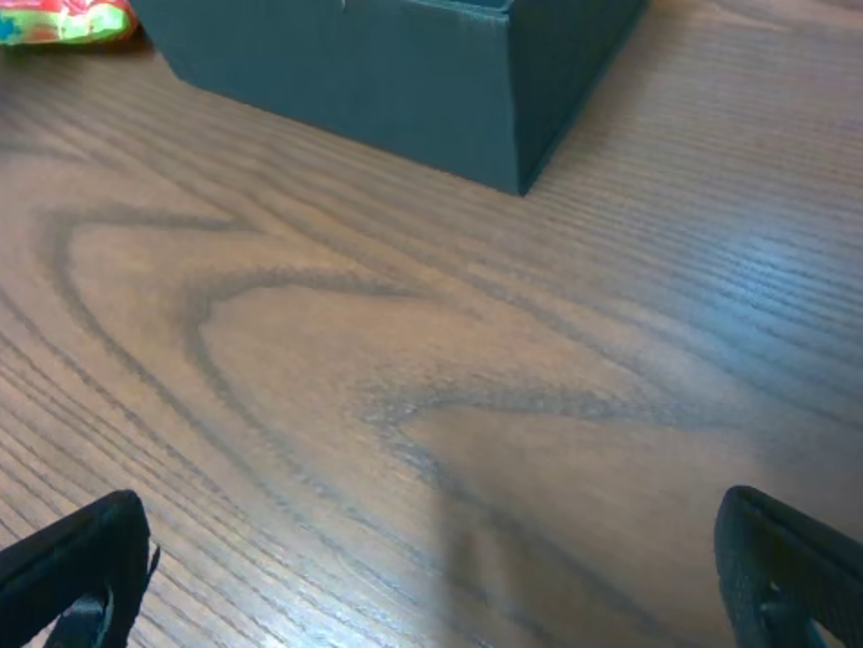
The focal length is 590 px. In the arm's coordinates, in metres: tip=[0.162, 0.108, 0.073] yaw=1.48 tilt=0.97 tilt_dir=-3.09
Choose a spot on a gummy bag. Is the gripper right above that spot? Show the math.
Gummy bag: at (71, 27)
Going straight down, the gripper lands at: (481, 589)
Error right in the picture ≈ -0.217 m
Error up in the picture ≈ 0.287 m
Picture right, in the arm's axes = (cos(yaw), sin(yaw)) = (cos(1.48), sin(1.48)) = (0.091, 0.996)
Picture up, in the arm's axes = (-sin(yaw), cos(yaw)) = (-0.996, 0.091)
Move = error right × picture right + error up × picture up = -0.217 × (0.091, 0.996) + 0.287 × (-0.996, 0.091) = (-0.306, -0.190) m
New position = tip + move = (0.162, 0.108) + (-0.306, -0.190) = (-0.144, -0.082) m
Length of the move = √((-0.306)² + (-0.190)²) = 0.360 m
Lined up (within 0.02 m)? 0.360 ≥ 0.02, so no
